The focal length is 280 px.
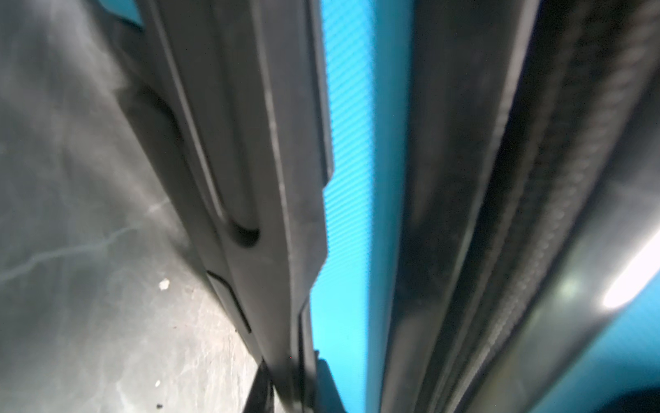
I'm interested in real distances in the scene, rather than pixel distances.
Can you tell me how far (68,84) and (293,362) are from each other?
9.2cm

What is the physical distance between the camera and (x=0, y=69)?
55 millimetres

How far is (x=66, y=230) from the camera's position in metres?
0.07

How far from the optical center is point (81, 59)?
70 millimetres

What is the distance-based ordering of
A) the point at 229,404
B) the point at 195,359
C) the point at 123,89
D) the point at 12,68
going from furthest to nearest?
the point at 229,404 > the point at 195,359 > the point at 123,89 > the point at 12,68

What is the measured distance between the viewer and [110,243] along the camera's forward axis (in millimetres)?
81

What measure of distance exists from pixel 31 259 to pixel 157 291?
0.04 meters

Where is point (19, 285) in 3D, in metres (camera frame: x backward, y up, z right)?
(-0.060, -0.019, -0.079)

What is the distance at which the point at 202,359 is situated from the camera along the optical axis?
0.417 feet

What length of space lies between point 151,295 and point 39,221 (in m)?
0.04

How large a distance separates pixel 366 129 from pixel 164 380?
0.401ft

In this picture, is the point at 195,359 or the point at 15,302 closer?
the point at 15,302

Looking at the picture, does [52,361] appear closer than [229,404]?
Yes

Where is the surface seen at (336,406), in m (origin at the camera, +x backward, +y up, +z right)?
(-0.069, -0.048, 0.001)

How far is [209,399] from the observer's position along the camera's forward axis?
13.5 centimetres

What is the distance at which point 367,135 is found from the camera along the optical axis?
0.06m

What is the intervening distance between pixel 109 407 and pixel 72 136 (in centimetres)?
8.5

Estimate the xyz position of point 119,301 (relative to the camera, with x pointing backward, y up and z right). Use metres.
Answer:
(-0.085, -0.030, -0.072)

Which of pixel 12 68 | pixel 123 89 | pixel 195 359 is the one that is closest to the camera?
pixel 12 68

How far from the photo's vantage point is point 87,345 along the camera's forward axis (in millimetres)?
77

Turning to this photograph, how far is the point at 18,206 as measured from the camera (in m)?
0.06

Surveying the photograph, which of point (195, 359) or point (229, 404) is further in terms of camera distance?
point (229, 404)

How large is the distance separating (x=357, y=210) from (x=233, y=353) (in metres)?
0.13
